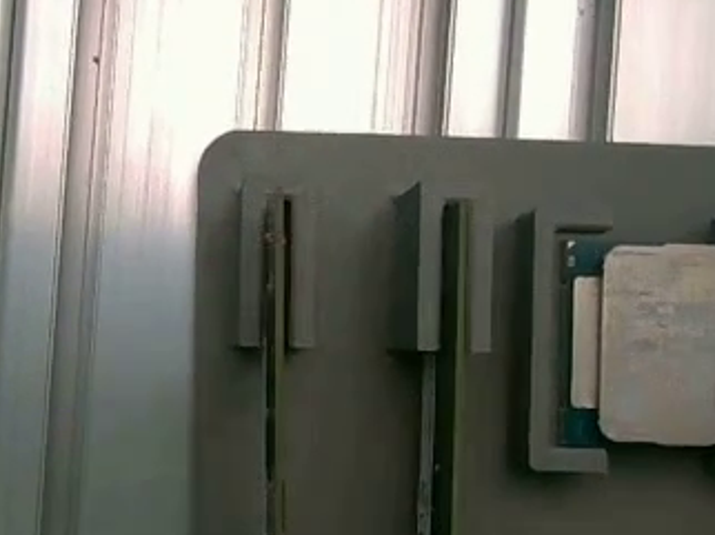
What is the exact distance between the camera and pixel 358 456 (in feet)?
0.652

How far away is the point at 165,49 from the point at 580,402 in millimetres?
124

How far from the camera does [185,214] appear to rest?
203 mm

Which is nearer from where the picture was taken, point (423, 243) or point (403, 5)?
point (423, 243)

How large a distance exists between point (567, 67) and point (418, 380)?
8.5cm

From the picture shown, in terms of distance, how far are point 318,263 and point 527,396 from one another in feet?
0.180

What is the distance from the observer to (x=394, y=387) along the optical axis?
0.202 meters

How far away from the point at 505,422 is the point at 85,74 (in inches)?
5.01

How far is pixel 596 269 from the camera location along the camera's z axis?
20.1 cm

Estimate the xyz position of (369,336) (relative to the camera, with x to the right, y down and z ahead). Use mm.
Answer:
(2, 16, 202)

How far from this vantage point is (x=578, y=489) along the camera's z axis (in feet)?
0.679

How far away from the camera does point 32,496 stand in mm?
191

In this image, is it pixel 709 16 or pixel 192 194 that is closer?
pixel 192 194

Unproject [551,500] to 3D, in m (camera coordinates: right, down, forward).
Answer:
(0.044, 0.054, 0.206)

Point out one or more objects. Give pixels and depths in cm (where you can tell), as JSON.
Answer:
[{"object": "ram", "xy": [274, 382]}, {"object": "processor chip", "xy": [678, 345], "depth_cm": 20.0}]

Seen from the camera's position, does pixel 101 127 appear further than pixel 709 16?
No

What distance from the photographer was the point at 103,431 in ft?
0.639

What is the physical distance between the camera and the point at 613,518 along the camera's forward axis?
20.8cm
